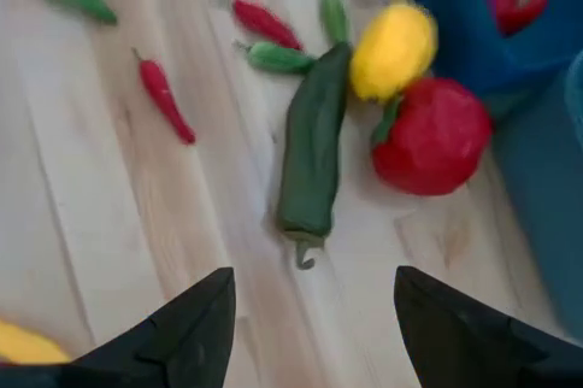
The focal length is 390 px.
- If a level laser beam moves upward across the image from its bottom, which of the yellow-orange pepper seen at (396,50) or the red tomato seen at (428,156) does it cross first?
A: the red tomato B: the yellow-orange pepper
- A
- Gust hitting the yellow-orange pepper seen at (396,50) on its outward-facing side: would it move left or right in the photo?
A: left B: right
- A
